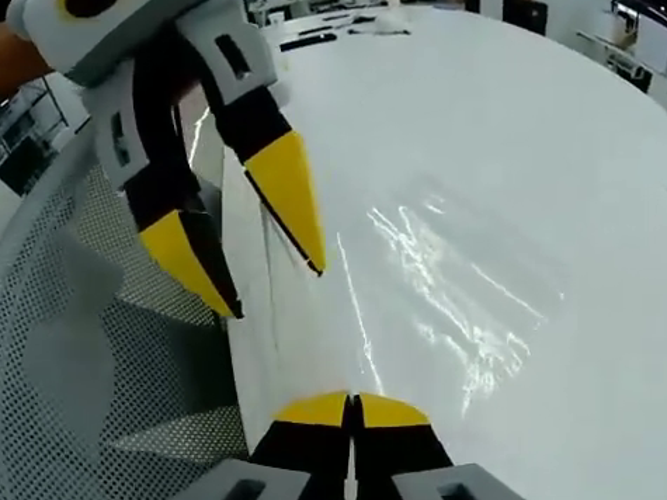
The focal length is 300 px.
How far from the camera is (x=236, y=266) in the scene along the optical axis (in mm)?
236

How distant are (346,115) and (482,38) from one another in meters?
0.688

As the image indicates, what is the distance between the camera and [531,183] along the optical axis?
0.814ft

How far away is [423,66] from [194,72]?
1.702ft

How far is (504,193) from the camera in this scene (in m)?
0.244

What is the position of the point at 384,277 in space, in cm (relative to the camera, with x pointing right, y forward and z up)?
(3.6, 21.1, -2.0)

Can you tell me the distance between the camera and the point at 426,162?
0.284m

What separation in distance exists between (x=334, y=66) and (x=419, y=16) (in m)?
0.818

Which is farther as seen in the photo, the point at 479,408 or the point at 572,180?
the point at 572,180

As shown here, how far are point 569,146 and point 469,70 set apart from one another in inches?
10.78

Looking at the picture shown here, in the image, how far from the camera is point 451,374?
161mm

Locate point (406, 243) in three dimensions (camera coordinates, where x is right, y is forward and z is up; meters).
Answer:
(0.057, 0.226, 0.005)

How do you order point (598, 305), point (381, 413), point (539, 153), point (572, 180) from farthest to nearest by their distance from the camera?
point (539, 153) → point (572, 180) → point (598, 305) → point (381, 413)

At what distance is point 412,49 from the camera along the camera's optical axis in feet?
1.824

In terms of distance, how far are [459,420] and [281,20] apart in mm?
1469

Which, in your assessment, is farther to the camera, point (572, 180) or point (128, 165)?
point (572, 180)

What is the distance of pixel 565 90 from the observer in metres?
0.396

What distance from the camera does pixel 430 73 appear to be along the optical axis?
44.3 cm

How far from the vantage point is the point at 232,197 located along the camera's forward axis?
29.2 centimetres

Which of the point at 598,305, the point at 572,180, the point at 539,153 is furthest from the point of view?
the point at 539,153

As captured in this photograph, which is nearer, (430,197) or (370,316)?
(370,316)

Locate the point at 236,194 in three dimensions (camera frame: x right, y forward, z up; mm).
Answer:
(-102, 295, 57)

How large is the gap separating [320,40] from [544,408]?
36.14 inches
